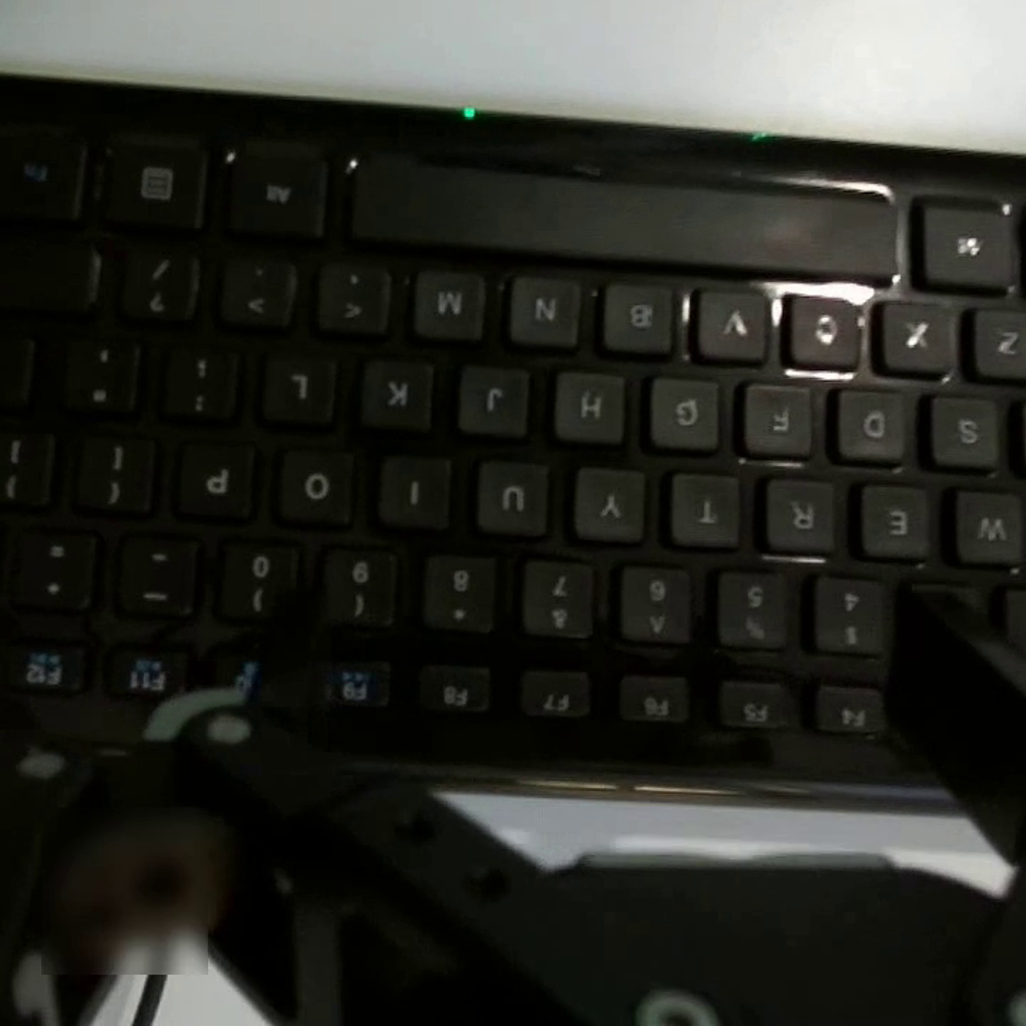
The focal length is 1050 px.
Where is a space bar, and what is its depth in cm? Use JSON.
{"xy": [814, 232], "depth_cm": 21.2}
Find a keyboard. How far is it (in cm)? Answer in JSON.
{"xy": [22, 375], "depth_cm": 20.0}
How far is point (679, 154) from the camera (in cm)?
21.6
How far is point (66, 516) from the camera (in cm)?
20.0
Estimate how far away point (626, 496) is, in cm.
20.3
